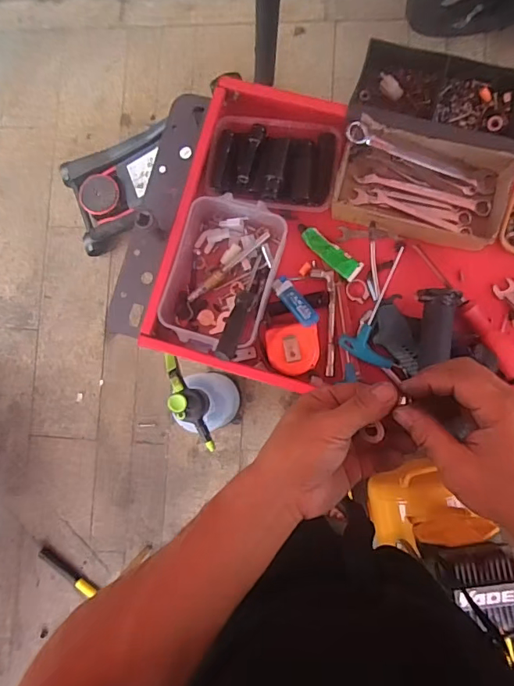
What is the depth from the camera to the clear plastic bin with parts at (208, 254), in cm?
62.4
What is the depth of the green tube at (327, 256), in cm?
62.5
